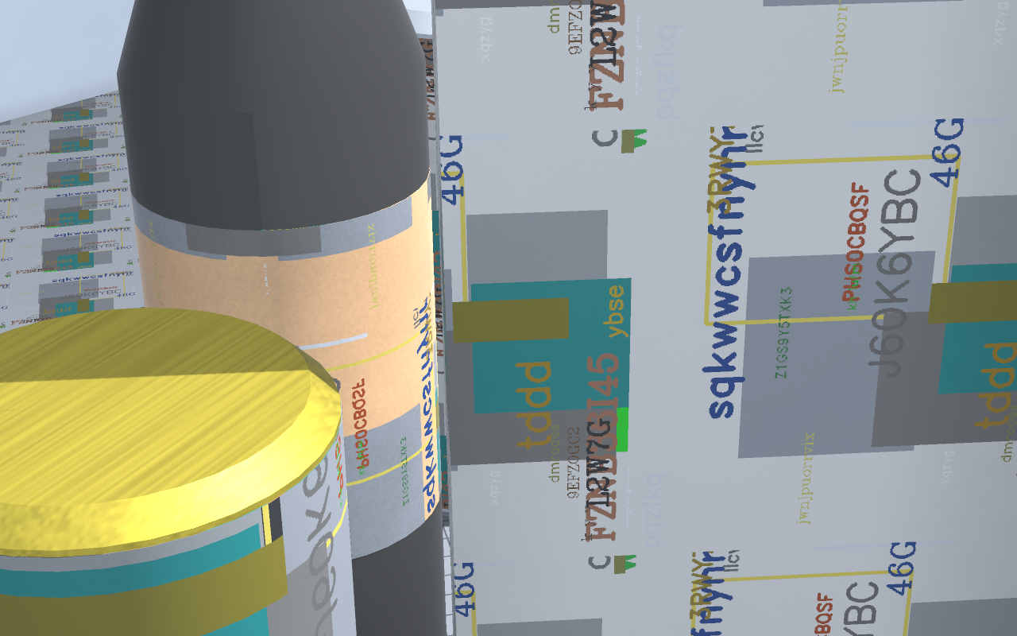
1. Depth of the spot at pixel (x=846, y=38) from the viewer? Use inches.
I'd estimate 9.3 inches.
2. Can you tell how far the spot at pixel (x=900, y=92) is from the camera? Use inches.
It's about 9.5 inches away.
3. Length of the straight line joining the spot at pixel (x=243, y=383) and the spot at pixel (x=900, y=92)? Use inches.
The distance is about 4.1 inches.
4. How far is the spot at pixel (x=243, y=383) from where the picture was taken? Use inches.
Maybe 9.2 inches.
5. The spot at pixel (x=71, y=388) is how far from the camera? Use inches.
9.1 inches or so.
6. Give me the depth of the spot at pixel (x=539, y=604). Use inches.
Close to 10.9 inches.
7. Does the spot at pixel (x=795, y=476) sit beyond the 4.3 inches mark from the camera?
yes
